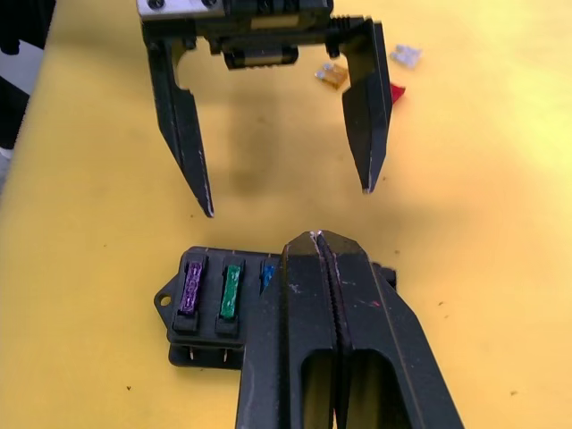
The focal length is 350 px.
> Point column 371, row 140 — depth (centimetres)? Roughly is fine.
16 centimetres.
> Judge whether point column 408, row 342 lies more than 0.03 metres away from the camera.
Yes.
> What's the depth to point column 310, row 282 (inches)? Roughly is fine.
3 inches.
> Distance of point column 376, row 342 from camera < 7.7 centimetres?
Yes.
